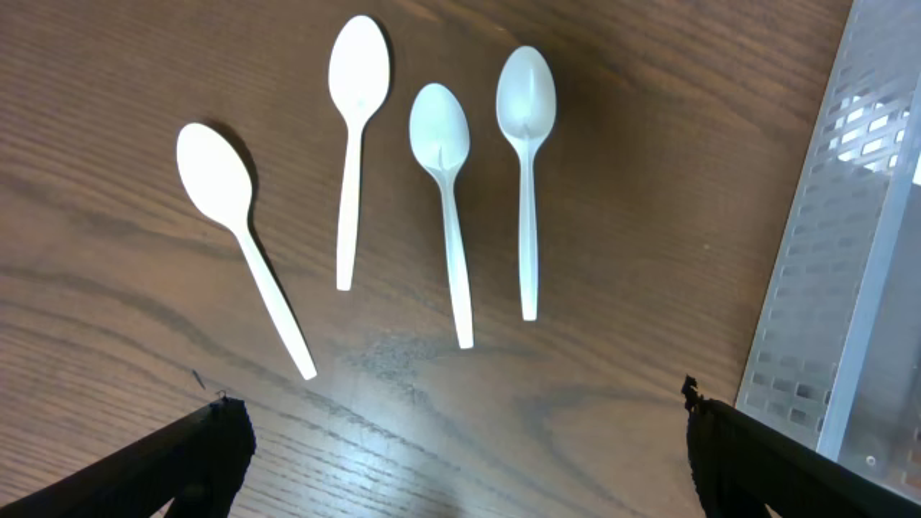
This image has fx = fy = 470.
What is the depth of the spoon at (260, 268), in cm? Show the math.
Physical span: about 17.1 cm
Endpoints: (188, 123), (315, 376)
Span in pixels = sqrt((315 - 188)^2 + (376 - 123)^2) = 283 px
Distance from the camera = focal length * physical span / span in pixels = 470 * 17.1 / 283 = 28.4 cm
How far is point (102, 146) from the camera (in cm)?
29.0
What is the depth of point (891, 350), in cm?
29.2
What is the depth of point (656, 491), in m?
0.287
